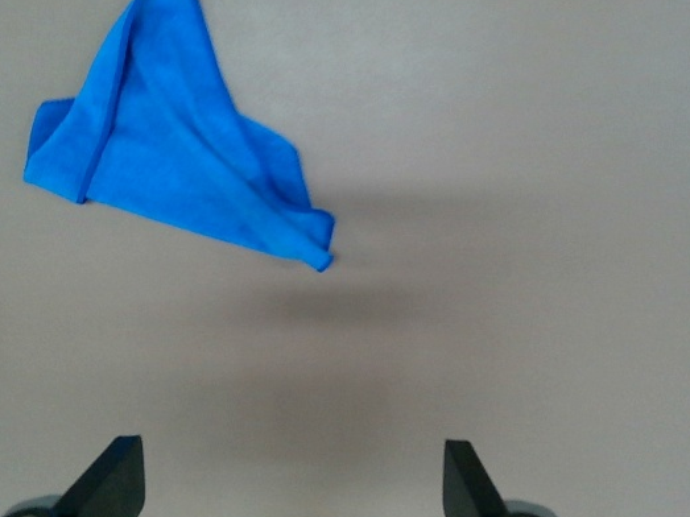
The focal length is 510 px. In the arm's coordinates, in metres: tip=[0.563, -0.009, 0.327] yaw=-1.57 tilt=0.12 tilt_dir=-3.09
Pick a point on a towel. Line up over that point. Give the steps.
Towel: at (177, 151)
Spot straight below the gripper: (314, 249)
Offset right in the image: about -0.120 m
Offset up in the image: about 0.088 m
Image right, in the arm's axes = (cos(yaw), sin(yaw)) = (cos(-1.57), sin(-1.57)) = (0.001, -1.000)
Image up, in the arm's axes = (-sin(yaw), cos(yaw)) = (1.000, 0.001)
Move = offset right * image right + offset up * image up = -0.120 * (0.001, -1.000) + 0.088 * (1.000, 0.001) = (0.088, 0.120) m
Target = tip + move = (0.563, -0.009) + (0.088, 0.120) = (0.651, 0.111) m
Distance to move = sqrt(0.088^2 + 0.120^2) = 0.149 m
Already lined up (within 0.02 m)? 0.149 >= 0.02, so no
